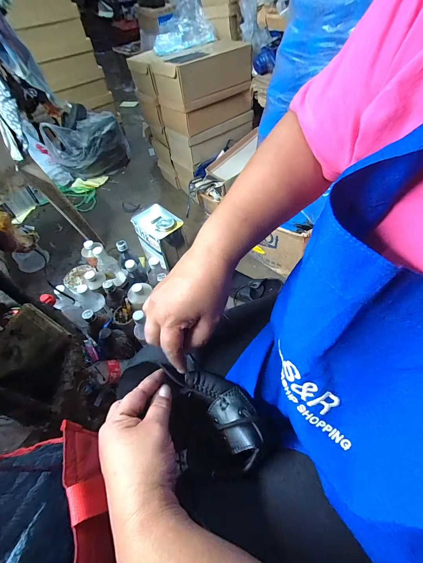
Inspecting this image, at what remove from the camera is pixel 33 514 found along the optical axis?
1.336 feet

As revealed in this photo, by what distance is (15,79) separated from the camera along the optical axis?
62.9 cm

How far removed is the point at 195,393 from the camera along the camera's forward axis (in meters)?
0.29

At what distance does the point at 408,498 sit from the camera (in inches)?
5.01

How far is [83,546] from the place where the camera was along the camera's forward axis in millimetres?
227

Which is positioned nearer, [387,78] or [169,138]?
[387,78]

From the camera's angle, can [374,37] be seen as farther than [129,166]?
No

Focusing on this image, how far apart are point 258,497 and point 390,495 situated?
0.14 metres

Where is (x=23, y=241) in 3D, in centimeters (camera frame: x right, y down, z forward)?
(-30.3, -6.4, 41.3)

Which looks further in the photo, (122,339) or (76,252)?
(76,252)

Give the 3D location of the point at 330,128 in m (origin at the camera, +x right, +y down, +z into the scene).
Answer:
(0.106, -0.136, 0.228)

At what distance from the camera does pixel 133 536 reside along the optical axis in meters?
0.17

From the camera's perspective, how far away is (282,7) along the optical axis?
0.74 meters

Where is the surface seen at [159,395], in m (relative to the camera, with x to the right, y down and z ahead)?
(-0.055, 0.119, 0.268)

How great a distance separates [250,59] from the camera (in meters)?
0.94

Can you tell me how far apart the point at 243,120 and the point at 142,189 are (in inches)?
24.38

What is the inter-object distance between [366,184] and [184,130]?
36.94 inches

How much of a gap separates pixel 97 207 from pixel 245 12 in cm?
93.8

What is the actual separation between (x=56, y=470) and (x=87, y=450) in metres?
0.19

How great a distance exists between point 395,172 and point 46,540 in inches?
27.32

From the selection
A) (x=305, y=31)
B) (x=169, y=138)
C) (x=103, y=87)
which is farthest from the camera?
(x=103, y=87)

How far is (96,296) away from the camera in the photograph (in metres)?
0.77

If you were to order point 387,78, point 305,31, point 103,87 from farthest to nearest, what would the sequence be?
point 103,87 → point 305,31 → point 387,78
